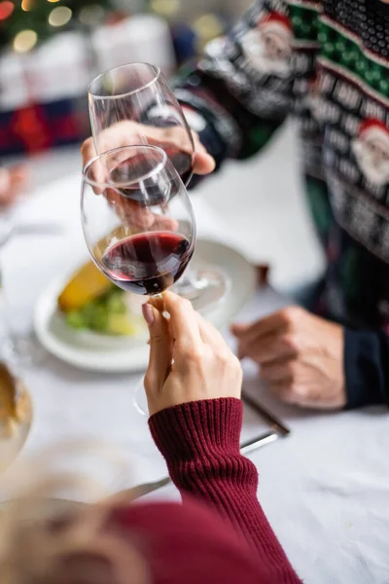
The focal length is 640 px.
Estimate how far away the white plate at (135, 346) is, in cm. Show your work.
Opposite edges: (35, 332), (255, 288)
Physical size ≈ 31.7 cm
Size in pixels = √((255 - 35)² + (332 - 288)²) = 224 px
Depth = focal length · physical size / size in pixels = 640 · 31.7 / 224 = 90.6 cm
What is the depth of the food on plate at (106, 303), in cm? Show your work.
Opposite edges: (70, 278), (142, 332)
Physical size ≈ 13.3 cm
Size in pixels = √((142 - 70)² + (332 - 278)²) = 90 px
Depth = focal length · physical size / size in pixels = 640 · 13.3 / 90 = 94.6 cm
